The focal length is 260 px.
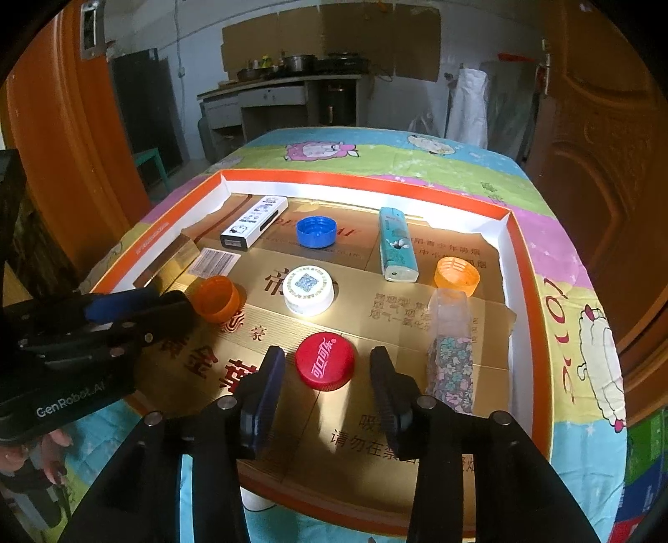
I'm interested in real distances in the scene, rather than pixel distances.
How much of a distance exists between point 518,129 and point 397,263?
146.8 centimetres

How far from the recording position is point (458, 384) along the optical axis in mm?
100

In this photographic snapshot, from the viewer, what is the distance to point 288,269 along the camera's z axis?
175 mm

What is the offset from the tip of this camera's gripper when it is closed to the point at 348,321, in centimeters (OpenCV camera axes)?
(1.0, -1.6, 1.8)

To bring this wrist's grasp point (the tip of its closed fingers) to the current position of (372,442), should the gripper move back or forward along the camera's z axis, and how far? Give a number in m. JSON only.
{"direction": "back", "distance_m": 0.024}

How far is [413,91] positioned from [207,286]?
205.9 cm

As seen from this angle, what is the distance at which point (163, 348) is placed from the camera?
0.469ft

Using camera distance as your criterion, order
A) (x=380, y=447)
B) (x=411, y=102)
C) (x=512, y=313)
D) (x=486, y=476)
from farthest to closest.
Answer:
(x=411, y=102) → (x=512, y=313) → (x=380, y=447) → (x=486, y=476)

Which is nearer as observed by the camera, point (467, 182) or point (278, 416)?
point (278, 416)

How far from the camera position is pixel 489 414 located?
0.104 meters

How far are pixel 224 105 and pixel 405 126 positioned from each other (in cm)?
135.4

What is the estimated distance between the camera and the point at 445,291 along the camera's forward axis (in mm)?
135

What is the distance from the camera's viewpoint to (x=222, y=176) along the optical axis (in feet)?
0.843

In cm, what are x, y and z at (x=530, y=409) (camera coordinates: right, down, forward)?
(10.1, 6.2, 8.9)

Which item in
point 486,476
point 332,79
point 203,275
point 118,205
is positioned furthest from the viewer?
point 332,79

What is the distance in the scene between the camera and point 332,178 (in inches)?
8.73

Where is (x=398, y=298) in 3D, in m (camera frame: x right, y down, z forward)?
(0.042, 0.008, 0.155)

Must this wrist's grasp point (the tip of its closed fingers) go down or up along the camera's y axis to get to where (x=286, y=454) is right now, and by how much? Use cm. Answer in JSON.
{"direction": "down", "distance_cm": 4.3}

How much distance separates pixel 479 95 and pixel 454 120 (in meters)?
0.225

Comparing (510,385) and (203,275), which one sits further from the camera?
(203,275)

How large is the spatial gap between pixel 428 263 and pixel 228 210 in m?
0.202

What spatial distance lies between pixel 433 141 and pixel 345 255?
37.9 centimetres

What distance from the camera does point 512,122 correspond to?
94.9 centimetres

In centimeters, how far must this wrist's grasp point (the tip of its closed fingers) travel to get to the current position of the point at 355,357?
1.4

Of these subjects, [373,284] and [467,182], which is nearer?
[373,284]

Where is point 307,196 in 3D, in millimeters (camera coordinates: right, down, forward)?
(-21, -88, 242)

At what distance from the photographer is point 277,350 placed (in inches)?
4.54
